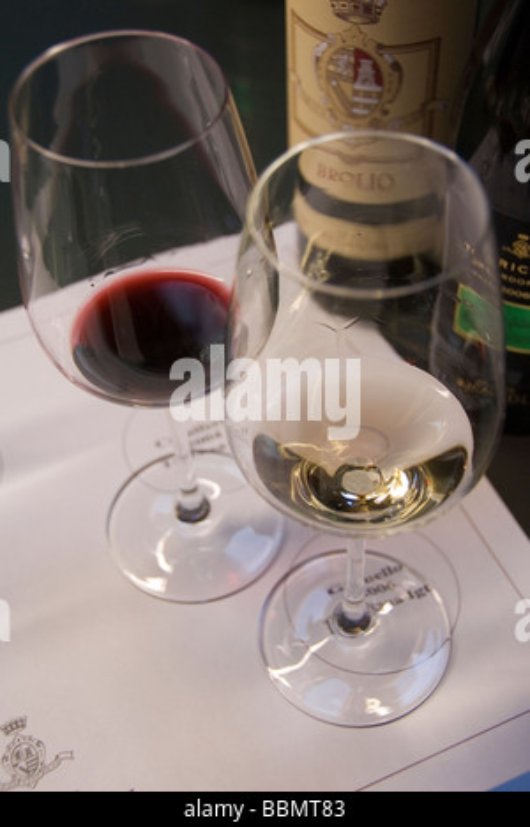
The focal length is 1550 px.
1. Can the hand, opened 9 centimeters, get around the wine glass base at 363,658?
Yes
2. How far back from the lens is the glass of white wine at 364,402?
About 52.0 centimeters
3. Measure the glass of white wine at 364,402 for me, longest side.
About 19.1 centimeters
